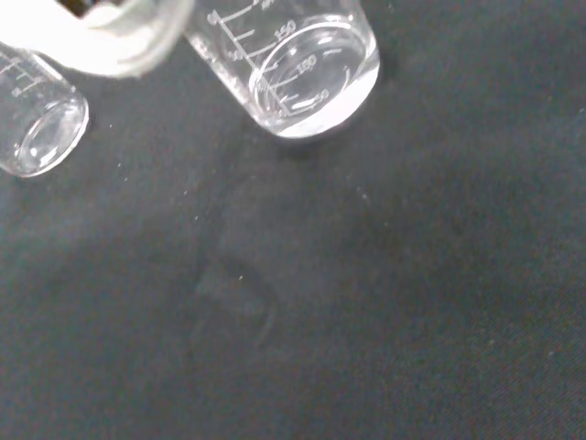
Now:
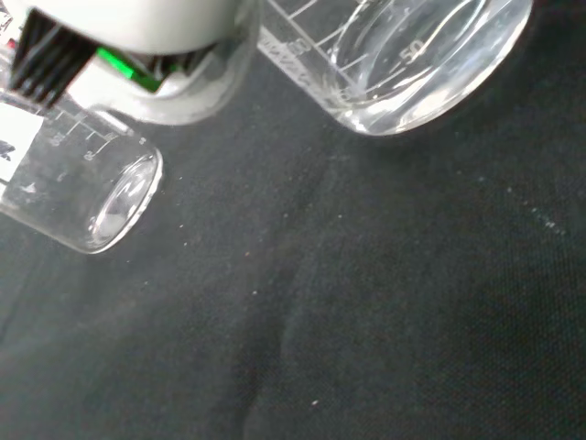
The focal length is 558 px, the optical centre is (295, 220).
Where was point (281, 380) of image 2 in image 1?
[218, 267]
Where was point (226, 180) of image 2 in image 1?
[158, 136]
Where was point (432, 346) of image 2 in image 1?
[307, 250]
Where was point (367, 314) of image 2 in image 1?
[271, 234]
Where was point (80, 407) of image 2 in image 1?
[42, 289]
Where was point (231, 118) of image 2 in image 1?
[156, 86]
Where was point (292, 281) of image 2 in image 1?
[221, 213]
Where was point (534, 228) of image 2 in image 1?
[359, 197]
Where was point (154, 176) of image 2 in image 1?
[82, 120]
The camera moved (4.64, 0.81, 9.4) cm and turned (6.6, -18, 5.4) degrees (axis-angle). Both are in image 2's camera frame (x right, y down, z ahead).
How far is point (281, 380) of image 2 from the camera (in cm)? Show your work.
Match in image 1: (218, 267)
Lens distortion: small
Corrected for the turn = (218, 267) rotated by (-6.6, 18, -5.4) degrees = (403, 333)
Parallax in x = 403 - 281 = 122 px
Pixels from centre = 403 - 295 = 108 px
Depth = (focal length × move right - pixels from centre × move ahead) / parallax = (558 × 4.64 - 108 × 9.4) / 122 = (2589.12 - 1015.2) / 122 = 1573.92 / 122 = 12.9 cm
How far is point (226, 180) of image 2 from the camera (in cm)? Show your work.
Match in image 1: (158, 136)
Lens distortion: small
Corrected for the turn = (158, 136) rotated by (-6.6, 18, -5.4) degrees = (332, 207)
Parallax in x = 332 - 226 = 106 px
Pixels from centre = 332 - 295 = 37 px
Depth = (focal length × move right - pixels from centre × move ahead) / parallax = (558 × 4.64 - 37 × 9.4) / 106 = (2589.12 - 347.8) / 106 = 2241.32 / 106 = 21.1 cm
